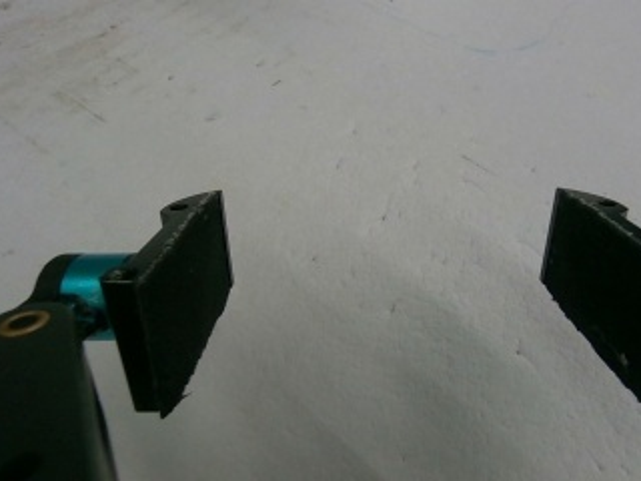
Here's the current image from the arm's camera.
Depth reading at the spot at pixel <123, 161>? Answer in a sentence.
The camera is separated from the spot at pixel <123, 161> by 15.9 cm.

Length of the straight line joining the spot at pixel <443, 63> and the spot at pixel <479, 309>? Answer in a sentence.
The 3D distance between the spot at pixel <443, 63> and the spot at pixel <479, 309> comes to 12.1 cm.

Is the spot at pixel <443, 63> more than 10 cm from where the picture was taken?
yes

Please estimate how far the spot at pixel <517, 193> lies from the spot at pixel <385, 413>. Answer in a sentence.
A string stretched from the spot at pixel <517, 193> to the spot at pixel <385, 413> would measure 9.0 cm.

From this vantage point, how far off is the spot at pixel <385, 413>? Answer in a sentence.
Measured from the camera, the spot at pixel <385, 413> is 11.0 cm away.

For the log: distance between the spot at pixel <431, 399> and the spot at pixel <123, 161>? Answer in a sentence.
The actual distance between the spot at pixel <431, 399> and the spot at pixel <123, 161> is close to 13.0 cm.

How far off is the spot at pixel <67, 149> from whoever took this picture? Answer in a sentence.
The distance from the camera to the spot at pixel <67, 149> comes out to 16.2 cm.

